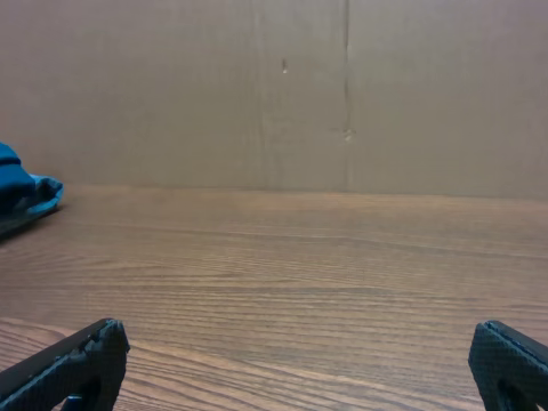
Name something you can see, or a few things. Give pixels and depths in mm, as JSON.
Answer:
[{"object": "brown cardboard wall", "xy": [348, 93], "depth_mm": 575}]

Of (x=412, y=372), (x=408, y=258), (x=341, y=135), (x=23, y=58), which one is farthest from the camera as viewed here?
(x=23, y=58)

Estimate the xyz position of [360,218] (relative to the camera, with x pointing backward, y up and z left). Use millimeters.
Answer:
(-544, -19, -129)

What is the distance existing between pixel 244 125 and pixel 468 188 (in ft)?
1.271

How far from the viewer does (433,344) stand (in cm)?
31.8

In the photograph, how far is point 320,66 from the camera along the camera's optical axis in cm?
57.3

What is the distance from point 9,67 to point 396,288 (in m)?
0.831

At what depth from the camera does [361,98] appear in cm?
57.2

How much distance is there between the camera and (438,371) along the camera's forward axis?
11.51 inches

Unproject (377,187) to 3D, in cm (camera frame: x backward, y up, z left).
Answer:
(-62.0, 3.0, -17.6)

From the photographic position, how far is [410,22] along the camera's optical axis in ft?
1.671

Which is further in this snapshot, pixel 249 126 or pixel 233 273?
pixel 249 126

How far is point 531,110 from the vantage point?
19.80 inches

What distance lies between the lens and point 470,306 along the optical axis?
354mm

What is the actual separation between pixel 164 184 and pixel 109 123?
0.156 m

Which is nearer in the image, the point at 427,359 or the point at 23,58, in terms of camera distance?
the point at 427,359

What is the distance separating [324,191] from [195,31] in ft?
1.120

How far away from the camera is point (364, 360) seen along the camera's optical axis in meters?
0.313
